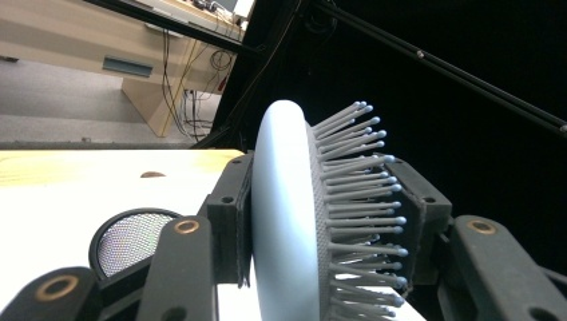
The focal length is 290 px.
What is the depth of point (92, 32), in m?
1.159
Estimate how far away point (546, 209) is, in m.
0.858
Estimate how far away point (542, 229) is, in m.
0.866
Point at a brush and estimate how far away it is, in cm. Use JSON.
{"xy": [325, 221], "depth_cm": 8.0}
